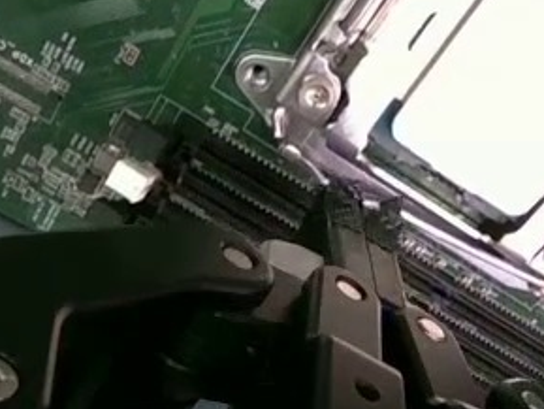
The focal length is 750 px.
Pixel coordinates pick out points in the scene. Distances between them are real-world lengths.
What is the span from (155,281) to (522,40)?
0.094 meters

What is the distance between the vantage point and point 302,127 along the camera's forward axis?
16.6cm

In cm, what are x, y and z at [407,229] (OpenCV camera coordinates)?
(3.2, 0.6, 17.7)

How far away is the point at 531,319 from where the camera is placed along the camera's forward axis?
187 mm

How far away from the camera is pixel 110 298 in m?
0.090

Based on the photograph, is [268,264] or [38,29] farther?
[38,29]

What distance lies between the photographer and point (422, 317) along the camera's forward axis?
0.124 meters

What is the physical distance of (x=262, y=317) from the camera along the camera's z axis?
108mm

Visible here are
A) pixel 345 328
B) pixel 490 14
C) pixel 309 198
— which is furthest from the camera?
pixel 309 198

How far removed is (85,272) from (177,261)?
15mm

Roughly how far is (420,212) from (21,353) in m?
0.115

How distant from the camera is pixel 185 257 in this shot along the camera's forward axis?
106 millimetres

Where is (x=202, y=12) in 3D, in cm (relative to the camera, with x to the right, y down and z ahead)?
(-1.4, -3.9, 16.0)

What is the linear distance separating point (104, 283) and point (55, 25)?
3.47 inches

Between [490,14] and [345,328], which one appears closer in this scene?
[345,328]

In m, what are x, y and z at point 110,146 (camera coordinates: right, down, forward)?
(-0.036, -0.013, 0.171)

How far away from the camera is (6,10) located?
0.530 ft

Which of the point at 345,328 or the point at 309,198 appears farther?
the point at 309,198

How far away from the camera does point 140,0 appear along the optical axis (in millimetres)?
160

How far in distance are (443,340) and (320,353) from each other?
0.034m

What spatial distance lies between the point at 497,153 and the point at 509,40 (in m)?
0.024

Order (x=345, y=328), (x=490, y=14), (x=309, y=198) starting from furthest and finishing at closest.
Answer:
(x=309, y=198)
(x=490, y=14)
(x=345, y=328)

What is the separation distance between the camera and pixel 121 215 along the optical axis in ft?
0.540
